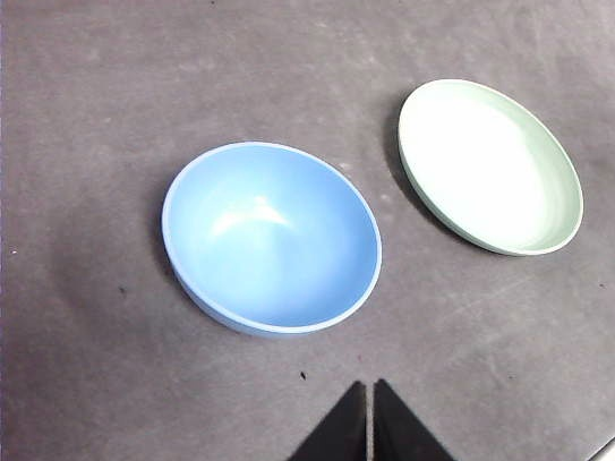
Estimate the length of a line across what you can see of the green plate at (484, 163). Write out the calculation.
Actual size ≈ 19.8 cm
Edges: (409, 98), (569, 240)
Size in pixels = √((569 − 409)² + (240 − 98)²) = 214 px
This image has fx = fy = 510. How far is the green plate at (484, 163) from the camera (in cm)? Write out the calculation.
Distance = focal length × actual size / size in pixels = 510 × 19.8 / 214 = 47.2 cm
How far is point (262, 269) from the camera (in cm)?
35.7
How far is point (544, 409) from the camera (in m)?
0.406
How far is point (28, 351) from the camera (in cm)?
28.3
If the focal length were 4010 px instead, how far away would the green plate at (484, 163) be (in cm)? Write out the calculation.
Distance = focal length × actual size / size in pixels = 4010 × 19.8 / 214 = 371.0 cm
